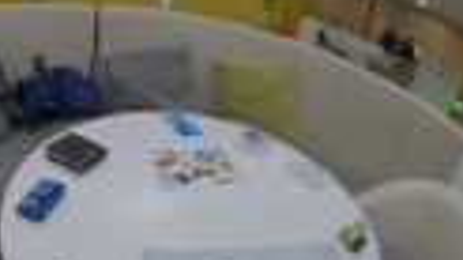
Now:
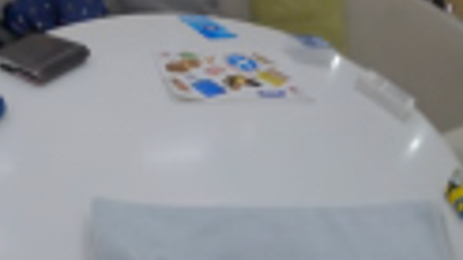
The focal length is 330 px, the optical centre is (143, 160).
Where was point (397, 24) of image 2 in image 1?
[342, 96]
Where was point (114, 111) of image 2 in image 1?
[130, 195]
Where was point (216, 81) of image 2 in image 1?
[187, 172]
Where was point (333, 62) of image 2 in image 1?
[270, 149]
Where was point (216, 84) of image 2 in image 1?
[187, 175]
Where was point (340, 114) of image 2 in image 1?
[267, 191]
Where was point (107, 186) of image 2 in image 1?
[133, 239]
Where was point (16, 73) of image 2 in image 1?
[62, 164]
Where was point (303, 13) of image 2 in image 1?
[260, 93]
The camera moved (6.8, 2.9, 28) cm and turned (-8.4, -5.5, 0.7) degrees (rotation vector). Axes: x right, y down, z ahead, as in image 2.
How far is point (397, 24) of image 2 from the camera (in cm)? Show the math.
In image 1: (342, 96)
Lens distortion: too large to triangulate
Depth ≈ 90.9 cm
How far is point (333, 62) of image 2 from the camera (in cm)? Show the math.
In image 1: (270, 149)
Lens distortion: too large to triangulate
Depth ≈ 56.6 cm
